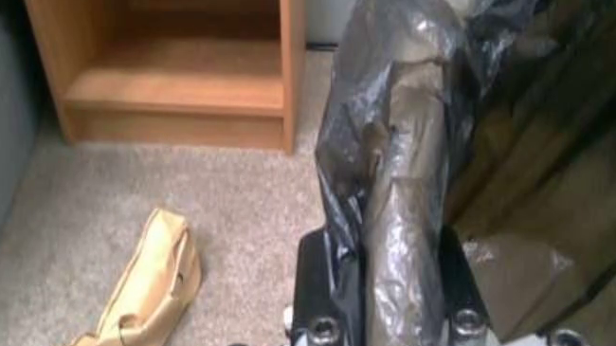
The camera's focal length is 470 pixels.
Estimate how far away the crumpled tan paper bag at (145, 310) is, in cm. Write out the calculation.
Real size ≈ 7.7 cm
Edges: (114, 290), (174, 329)
Size in pixels = √((174 − 114)² + (329 − 290)²) = 72 px
Depth = focal length × real size ÷ size in pixels = 470 × 7.7 ÷ 72 = 50.3 cm
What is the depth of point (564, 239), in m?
0.21
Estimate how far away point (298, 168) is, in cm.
76.4
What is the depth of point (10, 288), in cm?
58.3
